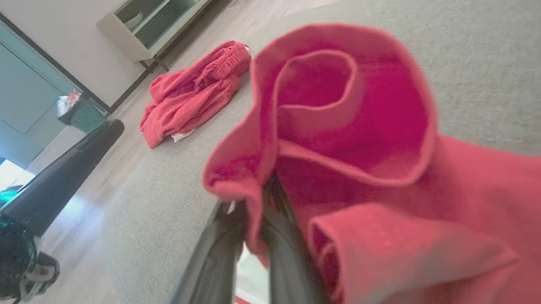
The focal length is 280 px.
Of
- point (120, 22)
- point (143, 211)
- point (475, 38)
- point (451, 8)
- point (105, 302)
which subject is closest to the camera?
point (475, 38)

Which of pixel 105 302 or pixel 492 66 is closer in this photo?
pixel 492 66

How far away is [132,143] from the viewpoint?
61.59 inches

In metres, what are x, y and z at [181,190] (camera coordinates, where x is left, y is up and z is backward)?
(0.100, -0.043, -0.308)

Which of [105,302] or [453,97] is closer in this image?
[453,97]

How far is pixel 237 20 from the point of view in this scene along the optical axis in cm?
188.3

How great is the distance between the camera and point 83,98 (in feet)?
6.356

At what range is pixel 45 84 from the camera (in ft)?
6.672

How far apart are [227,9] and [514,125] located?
234.8 centimetres

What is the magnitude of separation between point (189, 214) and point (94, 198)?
139.9 cm

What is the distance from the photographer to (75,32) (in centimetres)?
188.6

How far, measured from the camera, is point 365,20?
319 millimetres

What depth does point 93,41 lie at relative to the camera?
1975 mm

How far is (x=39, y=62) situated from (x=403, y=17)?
252.6cm

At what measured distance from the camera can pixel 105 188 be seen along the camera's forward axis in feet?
4.570

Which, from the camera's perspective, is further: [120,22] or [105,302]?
[120,22]

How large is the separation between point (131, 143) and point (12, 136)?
1.246 meters

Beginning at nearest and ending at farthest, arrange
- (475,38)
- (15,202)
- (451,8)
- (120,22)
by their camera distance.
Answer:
(15,202) → (475,38) → (451,8) → (120,22)

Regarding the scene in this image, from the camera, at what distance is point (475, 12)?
234mm

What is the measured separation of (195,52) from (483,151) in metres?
2.040

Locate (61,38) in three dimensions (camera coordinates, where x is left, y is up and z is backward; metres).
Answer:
(1.463, 0.797, -1.841)

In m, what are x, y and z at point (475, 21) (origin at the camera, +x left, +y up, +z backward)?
(-0.160, 0.102, -0.226)

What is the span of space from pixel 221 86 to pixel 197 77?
0.121 ft
